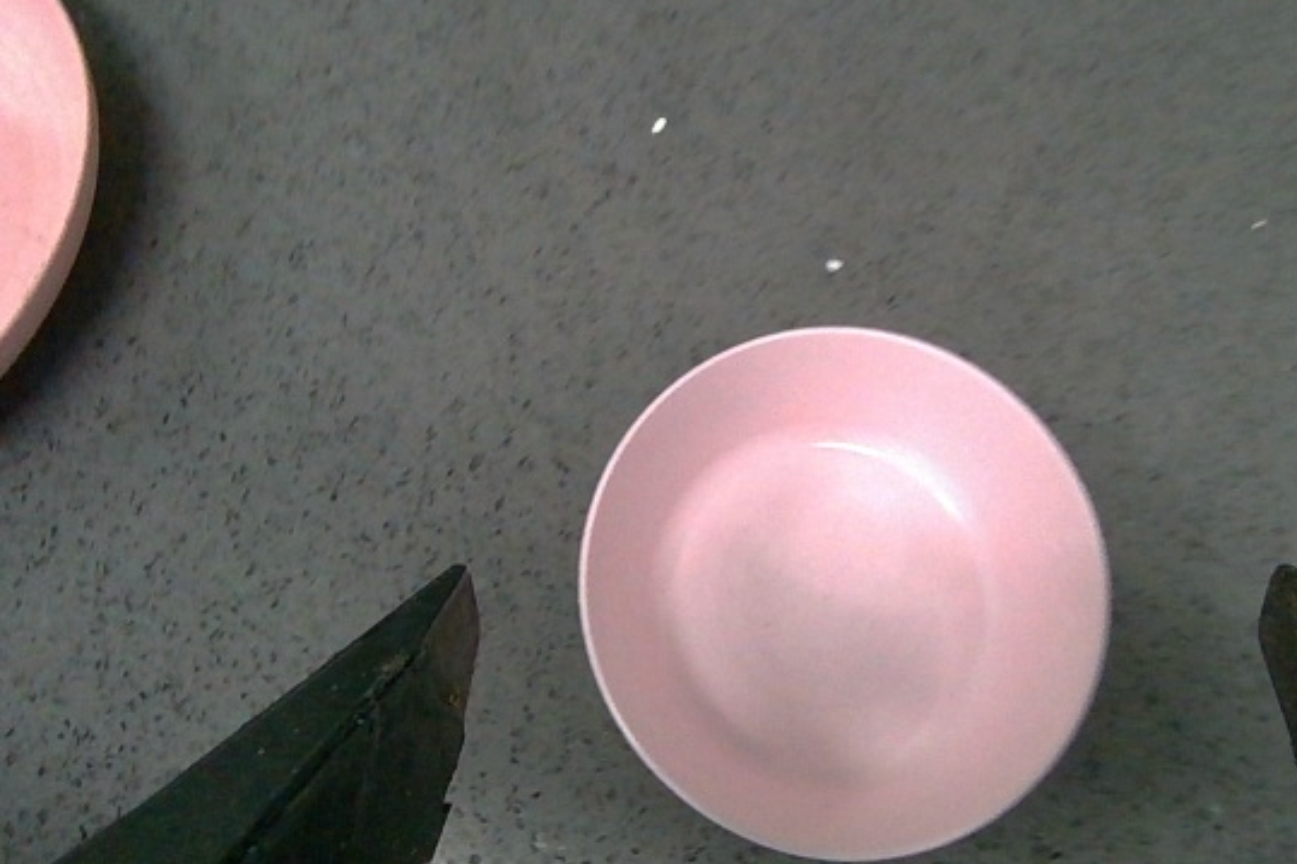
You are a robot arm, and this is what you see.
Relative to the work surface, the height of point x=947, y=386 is 3.6 cm.
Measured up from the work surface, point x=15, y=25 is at 2.3 cm.
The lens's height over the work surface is 26.3 cm.
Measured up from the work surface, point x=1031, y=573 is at 1.8 cm.
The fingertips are 16.1 cm off the work surface.
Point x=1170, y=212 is 0.0 cm above the work surface.
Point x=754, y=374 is 3.5 cm above the work surface.
